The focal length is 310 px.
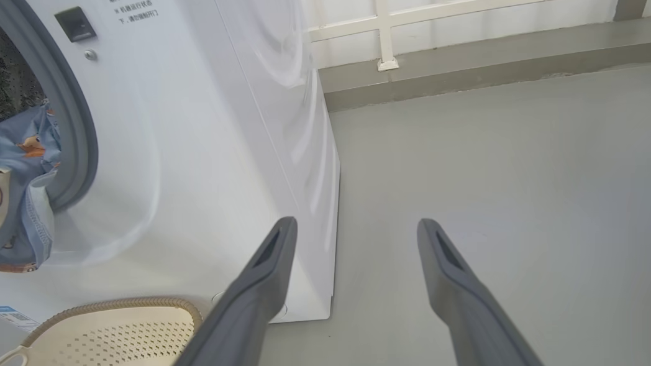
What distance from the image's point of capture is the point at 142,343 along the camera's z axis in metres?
0.468

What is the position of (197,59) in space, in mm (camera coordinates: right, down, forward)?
(-89, -86, 214)

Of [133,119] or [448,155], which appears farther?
[448,155]

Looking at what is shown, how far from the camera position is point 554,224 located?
18.79 inches

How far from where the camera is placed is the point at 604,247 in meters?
0.422

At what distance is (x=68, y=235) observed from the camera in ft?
1.248

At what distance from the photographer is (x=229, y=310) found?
69 millimetres

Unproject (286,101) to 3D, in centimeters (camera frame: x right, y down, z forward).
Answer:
(-4.7, -9.9, 37.1)

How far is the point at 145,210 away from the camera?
0.330 m

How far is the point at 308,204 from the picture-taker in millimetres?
414

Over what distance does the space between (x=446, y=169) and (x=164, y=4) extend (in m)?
0.587

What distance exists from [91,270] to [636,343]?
0.670 m

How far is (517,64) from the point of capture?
2.680 feet

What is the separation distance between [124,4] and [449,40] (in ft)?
3.310

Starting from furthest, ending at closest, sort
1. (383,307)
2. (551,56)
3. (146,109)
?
(551,56), (383,307), (146,109)

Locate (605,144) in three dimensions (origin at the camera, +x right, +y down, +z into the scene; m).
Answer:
(0.581, -0.079, 0.576)

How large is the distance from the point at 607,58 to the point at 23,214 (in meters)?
1.259

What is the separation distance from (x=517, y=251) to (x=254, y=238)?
1.321ft

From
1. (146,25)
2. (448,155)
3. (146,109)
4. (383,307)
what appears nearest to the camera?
(146,25)

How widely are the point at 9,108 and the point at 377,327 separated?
0.535m

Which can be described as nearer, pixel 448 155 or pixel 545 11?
pixel 448 155

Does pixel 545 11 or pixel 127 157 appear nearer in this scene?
pixel 127 157

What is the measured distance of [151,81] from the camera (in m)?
0.227
